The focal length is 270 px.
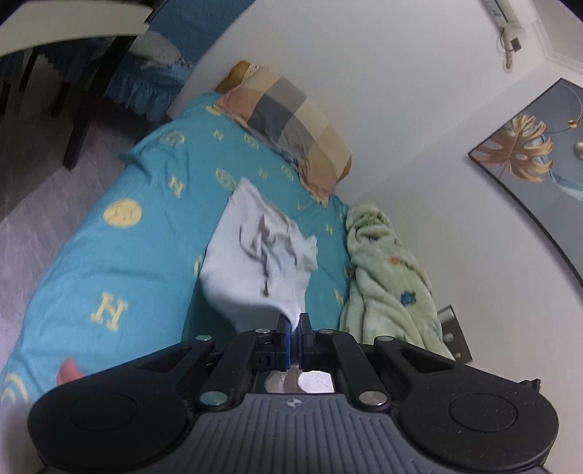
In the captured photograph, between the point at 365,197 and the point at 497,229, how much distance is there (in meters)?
0.916

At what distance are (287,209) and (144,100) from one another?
29.49 inches

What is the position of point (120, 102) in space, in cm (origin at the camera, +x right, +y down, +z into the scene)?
(-71.7, -61.8, 80.7)

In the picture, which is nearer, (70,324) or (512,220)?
(70,324)

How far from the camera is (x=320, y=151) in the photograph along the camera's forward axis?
1.243 metres

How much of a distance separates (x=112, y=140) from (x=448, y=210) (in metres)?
1.616

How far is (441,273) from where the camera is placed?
3.423ft

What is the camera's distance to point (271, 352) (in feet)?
0.333

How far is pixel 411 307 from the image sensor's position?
0.721 m

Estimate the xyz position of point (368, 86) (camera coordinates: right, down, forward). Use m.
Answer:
(0.392, -0.897, 1.216)

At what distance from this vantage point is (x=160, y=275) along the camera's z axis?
0.391 m

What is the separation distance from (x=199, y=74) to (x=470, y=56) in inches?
61.25

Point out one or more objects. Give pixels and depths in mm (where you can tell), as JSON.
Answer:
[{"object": "green fleece blanket", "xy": [386, 277], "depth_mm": 803}, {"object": "white garment", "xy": [255, 263]}, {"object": "teal bed sheet", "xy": [139, 255], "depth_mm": 382}, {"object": "checked pillow", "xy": [292, 120], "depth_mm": 1123}]

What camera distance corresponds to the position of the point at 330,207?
1272mm

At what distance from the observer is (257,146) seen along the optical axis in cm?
100.5

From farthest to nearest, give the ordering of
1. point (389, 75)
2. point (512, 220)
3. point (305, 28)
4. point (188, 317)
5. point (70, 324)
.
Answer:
point (389, 75), point (305, 28), point (512, 220), point (188, 317), point (70, 324)

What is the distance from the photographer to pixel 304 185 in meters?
1.207

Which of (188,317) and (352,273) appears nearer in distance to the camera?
(188,317)
